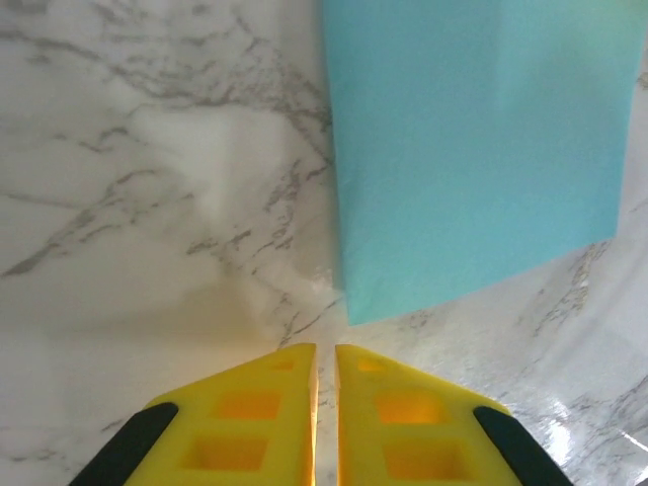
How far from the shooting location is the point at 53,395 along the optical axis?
0.07 m

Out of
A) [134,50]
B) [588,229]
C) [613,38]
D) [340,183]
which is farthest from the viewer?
[588,229]

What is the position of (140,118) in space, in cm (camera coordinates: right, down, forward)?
(-3.0, -2.0, 6.4)

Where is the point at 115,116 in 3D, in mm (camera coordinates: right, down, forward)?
(-33, -20, 63)

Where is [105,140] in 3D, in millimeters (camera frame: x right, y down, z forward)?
(-35, -16, 63)

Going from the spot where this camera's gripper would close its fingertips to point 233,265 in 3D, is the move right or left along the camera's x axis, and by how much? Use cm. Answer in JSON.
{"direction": "left", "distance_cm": 1.9}

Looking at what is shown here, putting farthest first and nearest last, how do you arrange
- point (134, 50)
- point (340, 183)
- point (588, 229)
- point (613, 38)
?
point (588, 229), point (613, 38), point (340, 183), point (134, 50)

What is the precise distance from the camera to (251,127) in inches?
2.85

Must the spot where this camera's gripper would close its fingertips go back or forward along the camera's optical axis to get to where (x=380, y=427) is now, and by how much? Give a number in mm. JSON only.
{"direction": "back", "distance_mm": 37}

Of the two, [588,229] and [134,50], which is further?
[588,229]

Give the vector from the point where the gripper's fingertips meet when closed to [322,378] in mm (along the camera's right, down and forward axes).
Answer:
(-1, 5, 5)

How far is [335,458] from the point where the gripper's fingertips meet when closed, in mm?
36

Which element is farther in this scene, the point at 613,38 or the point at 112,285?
the point at 613,38

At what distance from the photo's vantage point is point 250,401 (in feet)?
0.23

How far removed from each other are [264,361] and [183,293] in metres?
0.02

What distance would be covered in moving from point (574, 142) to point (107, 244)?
4.72 inches

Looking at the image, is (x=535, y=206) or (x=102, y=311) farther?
(x=535, y=206)

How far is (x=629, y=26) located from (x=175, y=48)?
11.7 centimetres

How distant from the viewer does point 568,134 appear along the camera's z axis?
10.9 cm

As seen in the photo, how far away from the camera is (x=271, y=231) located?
8.1cm

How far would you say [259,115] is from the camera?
0.07 meters

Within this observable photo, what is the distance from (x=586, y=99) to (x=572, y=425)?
0.14 m

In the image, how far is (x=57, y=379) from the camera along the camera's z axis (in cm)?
7.2

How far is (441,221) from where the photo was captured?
113mm

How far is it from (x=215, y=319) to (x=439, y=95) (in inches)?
2.70

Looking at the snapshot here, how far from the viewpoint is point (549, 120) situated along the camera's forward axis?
0.10m
